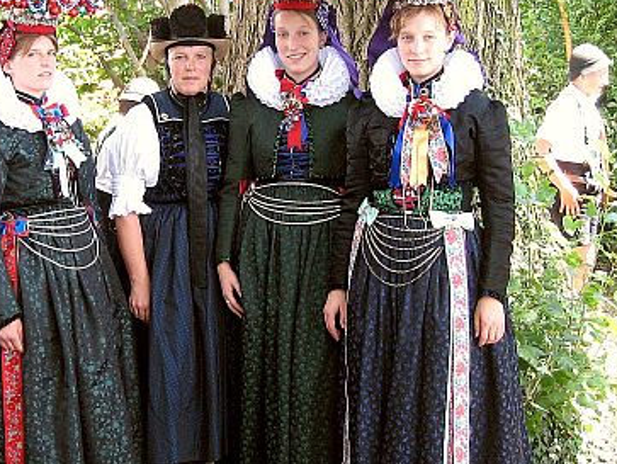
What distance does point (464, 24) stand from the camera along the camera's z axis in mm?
3717

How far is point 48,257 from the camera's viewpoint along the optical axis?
125 inches

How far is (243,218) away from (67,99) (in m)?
0.70

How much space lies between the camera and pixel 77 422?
3213 millimetres

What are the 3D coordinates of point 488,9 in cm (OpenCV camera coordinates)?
(67, -83, 379)

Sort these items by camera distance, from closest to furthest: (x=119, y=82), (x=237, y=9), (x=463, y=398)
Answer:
(x=463, y=398)
(x=237, y=9)
(x=119, y=82)

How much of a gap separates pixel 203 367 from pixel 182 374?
0.07 m

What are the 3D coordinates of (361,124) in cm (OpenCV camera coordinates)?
(16, -33, 307)

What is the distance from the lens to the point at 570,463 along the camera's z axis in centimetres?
366

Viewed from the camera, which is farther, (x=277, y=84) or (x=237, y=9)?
(x=237, y=9)

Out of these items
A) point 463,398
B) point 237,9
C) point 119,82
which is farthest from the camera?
point 119,82

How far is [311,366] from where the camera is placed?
10.7ft

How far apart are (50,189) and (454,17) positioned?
1.36 m

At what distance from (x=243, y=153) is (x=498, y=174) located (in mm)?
845

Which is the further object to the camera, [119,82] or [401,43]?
[119,82]

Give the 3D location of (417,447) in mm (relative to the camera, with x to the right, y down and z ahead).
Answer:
(318, 633, 3012)

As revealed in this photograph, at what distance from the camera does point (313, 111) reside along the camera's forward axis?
3.24 meters

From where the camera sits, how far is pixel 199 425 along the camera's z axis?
3436 mm

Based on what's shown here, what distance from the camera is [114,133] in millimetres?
3362

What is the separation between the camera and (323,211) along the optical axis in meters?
3.25

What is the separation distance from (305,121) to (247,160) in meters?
0.24

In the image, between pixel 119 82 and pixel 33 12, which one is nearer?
pixel 33 12

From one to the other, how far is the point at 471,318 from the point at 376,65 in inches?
31.7
